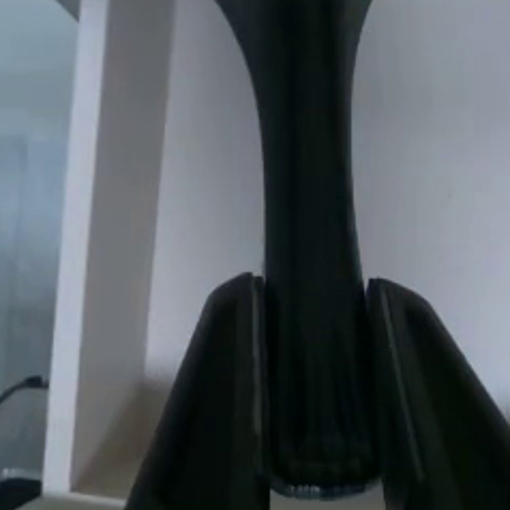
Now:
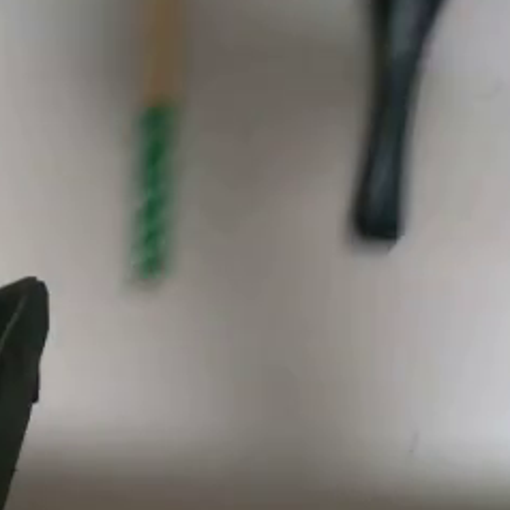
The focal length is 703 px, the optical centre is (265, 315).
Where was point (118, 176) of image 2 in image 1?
[257, 239]
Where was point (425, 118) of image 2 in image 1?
[422, 210]
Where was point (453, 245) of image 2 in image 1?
[436, 277]
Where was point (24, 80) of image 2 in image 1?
[210, 189]
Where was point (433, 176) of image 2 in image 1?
[426, 241]
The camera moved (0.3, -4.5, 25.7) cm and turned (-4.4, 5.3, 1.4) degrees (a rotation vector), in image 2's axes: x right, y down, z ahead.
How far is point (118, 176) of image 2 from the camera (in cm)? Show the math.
Same point in image 1: (257, 239)
Lens distortion: small
Corrected for the turn = (257, 239) rotated by (4.4, -5.3, -1.4) degrees = (189, 184)
Shift in x = 189 − 118 = 71 px
Pixels from centre = 189 − 265 = -76 px
Depth = (focal length × move right − pixels from centre × move ahead) ÷ shift = (703 × 0.3 − (-76) × 25.7) ÷ 71 = (210.9 − (-1953.2)) ÷ 71 = 2164.1 ÷ 71 = 30.5 cm
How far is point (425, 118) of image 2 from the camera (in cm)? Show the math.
Same point in image 1: (422, 210)
Lens distortion: small
Corrected for the turn = (422, 210) rotated by (4.4, -5.3, -1.4) degrees = (353, 153)
Shift in x = 353 − 425 = -72 px
Pixels from centre = 353 − 265 = 88 px
Depth = (focal length × move right − pixels from centre × move ahead) ÷ shift = (703 × 0.3 − 88 × 25.7) ÷ (-72) = (210.9 − 2261.6) ÷ (-72) = -2050.7 ÷ (-72) = 28.5 cm
